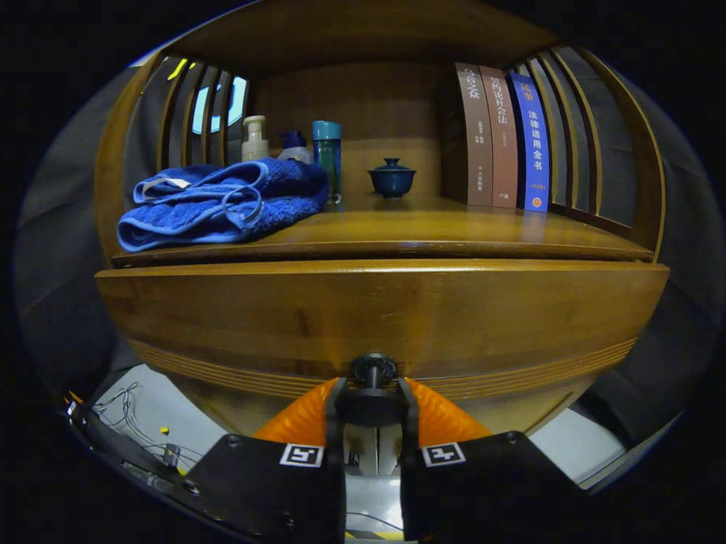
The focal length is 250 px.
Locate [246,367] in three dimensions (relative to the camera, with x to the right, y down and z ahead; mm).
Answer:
(-79, 72, 142)

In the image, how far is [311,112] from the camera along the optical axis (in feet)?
1.175

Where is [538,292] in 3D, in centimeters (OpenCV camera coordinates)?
(9.0, 1.1, 10.5)

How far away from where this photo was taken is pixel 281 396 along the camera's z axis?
13.6 cm

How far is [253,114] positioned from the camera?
361mm

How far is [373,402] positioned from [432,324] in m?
0.052

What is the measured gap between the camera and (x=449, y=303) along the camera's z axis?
0.112 metres

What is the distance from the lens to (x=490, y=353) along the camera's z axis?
0.122m

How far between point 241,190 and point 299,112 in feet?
1.130

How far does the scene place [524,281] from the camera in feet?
0.341

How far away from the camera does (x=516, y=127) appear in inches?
9.08

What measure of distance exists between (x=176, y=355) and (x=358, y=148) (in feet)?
1.440

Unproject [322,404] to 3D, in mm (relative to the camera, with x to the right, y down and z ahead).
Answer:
(-20, 71, 100)

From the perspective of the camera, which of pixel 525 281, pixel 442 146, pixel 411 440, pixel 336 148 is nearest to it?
pixel 411 440

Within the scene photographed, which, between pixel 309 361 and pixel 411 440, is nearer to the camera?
pixel 411 440

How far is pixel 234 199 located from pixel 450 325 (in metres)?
0.166

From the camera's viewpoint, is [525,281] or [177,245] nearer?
[525,281]

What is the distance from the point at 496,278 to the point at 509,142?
271mm

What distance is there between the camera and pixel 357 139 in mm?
387

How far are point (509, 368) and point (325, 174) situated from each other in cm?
28.0

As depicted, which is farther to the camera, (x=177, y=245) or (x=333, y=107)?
(x=333, y=107)

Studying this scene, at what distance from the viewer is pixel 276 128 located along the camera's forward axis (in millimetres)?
380

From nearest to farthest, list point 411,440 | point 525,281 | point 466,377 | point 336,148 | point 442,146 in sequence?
point 411,440, point 525,281, point 466,377, point 336,148, point 442,146
